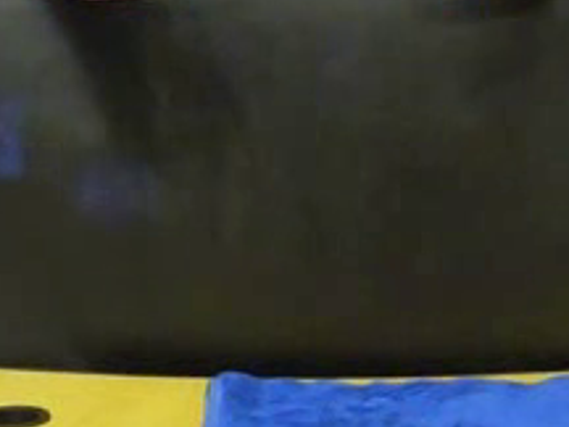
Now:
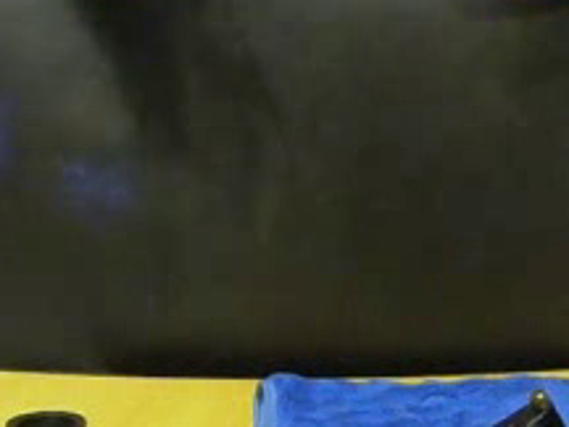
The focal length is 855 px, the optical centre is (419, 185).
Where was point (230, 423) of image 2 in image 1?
[181, 419]
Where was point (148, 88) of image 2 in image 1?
[120, 94]
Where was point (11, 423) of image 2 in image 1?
out of view
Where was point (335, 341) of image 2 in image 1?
[309, 341]
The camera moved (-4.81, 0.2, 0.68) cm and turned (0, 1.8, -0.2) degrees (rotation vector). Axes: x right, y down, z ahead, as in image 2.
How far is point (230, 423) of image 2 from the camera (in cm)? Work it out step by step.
In image 1: (181, 419)
Lens distortion: too large to triangulate
Depth ~ 51.4 cm
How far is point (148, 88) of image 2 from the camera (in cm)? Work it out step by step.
In image 1: (120, 94)
Lens distortion: too large to triangulate
Depth ~ 59.4 cm
